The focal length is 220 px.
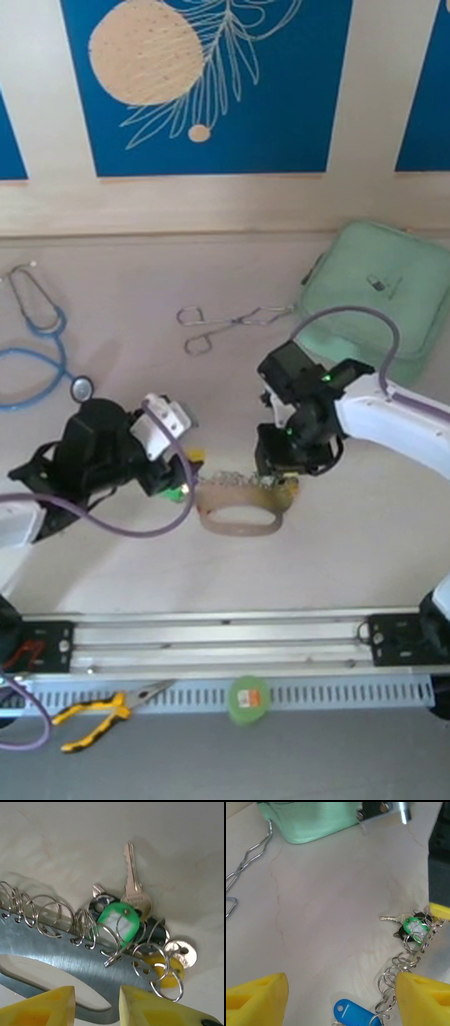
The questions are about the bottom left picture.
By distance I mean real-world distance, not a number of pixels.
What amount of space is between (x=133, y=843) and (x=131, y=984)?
86mm

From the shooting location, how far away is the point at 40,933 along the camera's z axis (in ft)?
0.450

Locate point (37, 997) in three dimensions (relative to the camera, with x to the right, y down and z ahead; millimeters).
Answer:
(-27, 30, 76)

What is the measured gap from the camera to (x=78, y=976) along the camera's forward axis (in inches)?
5.96

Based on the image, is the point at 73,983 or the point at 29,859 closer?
the point at 29,859

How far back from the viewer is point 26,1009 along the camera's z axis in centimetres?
6.8

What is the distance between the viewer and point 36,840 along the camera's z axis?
0.411 feet

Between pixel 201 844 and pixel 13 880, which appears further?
pixel 13 880

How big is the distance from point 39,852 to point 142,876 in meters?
0.063

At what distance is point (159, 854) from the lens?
0.373 feet

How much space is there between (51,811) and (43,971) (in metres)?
0.112

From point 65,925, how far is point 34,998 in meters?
0.071

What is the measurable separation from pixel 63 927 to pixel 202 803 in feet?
0.337

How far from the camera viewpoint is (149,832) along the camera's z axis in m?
0.111

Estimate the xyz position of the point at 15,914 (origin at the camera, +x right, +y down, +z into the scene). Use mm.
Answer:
(-64, 0, 138)

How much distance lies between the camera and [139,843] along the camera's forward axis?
0.114 metres

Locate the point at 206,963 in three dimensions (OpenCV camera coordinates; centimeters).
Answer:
(5.5, 2.9, 12.9)

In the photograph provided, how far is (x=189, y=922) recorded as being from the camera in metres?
0.123

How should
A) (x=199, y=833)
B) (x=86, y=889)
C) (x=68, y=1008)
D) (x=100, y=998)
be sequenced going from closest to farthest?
(x=68, y=1008) → (x=199, y=833) → (x=86, y=889) → (x=100, y=998)

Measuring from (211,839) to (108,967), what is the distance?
3.63 inches

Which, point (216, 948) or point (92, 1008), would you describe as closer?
point (216, 948)

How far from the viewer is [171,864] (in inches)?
4.49

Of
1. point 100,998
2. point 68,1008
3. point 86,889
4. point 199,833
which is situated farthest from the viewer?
point 100,998
